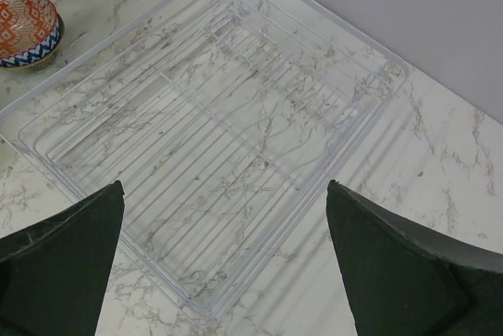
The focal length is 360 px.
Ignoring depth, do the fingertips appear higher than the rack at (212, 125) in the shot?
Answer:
no
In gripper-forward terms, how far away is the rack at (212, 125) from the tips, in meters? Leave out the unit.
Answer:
0.281
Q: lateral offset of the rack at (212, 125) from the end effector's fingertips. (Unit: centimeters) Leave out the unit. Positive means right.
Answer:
-2.0
